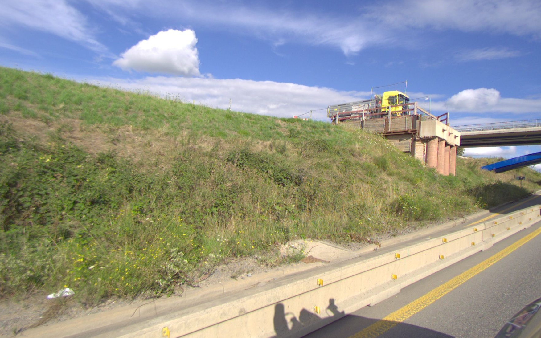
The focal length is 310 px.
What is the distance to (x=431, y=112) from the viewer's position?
28.3 metres

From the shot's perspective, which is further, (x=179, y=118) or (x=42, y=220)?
(x=179, y=118)

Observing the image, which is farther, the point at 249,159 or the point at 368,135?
the point at 368,135

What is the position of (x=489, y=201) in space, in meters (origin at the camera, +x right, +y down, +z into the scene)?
(9.95, 1.40, 13.86)

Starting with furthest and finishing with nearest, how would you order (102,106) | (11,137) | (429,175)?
1. (429,175)
2. (102,106)
3. (11,137)

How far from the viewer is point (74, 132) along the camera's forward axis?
37.1 feet

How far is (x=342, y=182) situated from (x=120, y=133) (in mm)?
9282

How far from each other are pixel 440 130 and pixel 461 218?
1743cm

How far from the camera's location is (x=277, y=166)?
1257 centimetres

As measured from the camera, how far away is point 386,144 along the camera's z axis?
23950 mm

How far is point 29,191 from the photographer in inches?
239

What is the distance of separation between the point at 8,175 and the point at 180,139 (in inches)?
320

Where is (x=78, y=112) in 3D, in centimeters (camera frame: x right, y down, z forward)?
(-788, -222, 1261)

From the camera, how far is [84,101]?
13.5m

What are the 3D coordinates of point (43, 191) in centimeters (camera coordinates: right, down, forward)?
(-443, 43, 600)

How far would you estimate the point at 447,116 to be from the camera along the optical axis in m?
28.3

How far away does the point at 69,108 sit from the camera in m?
12.9

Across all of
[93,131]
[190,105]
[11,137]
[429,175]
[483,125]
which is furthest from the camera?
[483,125]

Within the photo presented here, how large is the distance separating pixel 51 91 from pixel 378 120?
24384 millimetres

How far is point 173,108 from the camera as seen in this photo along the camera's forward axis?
17.2 m

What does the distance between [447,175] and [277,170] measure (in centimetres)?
1901

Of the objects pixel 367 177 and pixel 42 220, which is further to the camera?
pixel 367 177

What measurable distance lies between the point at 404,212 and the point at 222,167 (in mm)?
5662
